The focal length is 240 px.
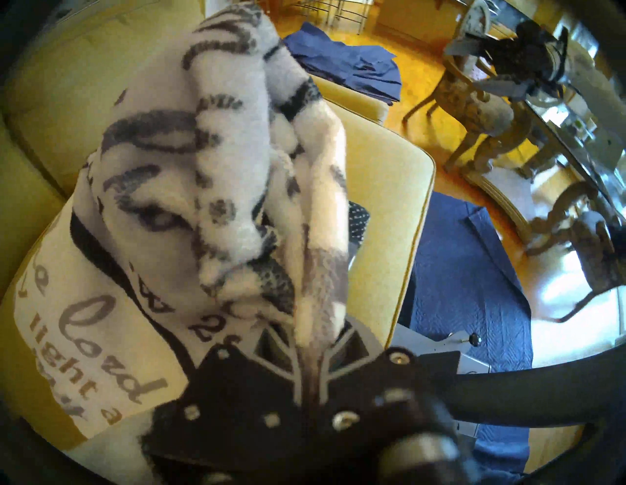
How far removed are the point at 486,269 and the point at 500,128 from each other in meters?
0.892

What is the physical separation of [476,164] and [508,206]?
36.3 centimetres

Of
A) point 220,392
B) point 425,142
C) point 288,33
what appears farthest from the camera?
point 288,33

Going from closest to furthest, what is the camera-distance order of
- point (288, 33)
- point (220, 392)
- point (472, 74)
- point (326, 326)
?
point (220, 392), point (326, 326), point (472, 74), point (288, 33)

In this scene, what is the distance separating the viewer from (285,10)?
2622 mm

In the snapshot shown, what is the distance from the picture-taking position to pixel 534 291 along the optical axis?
4.276 ft

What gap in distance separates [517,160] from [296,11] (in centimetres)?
326.2

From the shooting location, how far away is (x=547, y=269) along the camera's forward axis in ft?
4.596

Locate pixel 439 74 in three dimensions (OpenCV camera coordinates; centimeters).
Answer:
(155.3, -207.2, 256.0)

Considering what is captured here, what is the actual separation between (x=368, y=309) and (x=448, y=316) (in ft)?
3.259

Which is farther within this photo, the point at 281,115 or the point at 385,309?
the point at 385,309

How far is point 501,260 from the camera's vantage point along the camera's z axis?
4.406 feet

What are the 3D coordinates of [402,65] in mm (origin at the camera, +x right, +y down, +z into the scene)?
(1032, -2050, 2457)

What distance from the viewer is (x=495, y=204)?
5.191 feet

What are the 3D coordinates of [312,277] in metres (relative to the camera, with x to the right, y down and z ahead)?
(0.000, 0.013, 0.089)

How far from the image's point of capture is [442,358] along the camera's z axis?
0.772 metres

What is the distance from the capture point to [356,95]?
728 millimetres

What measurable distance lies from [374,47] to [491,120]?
6.257ft

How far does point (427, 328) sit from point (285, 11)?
3910 millimetres

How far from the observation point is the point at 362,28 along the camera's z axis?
9.137 ft

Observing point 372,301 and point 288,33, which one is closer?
point 372,301

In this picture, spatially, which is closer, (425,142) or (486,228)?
(486,228)

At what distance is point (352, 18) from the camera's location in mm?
2852
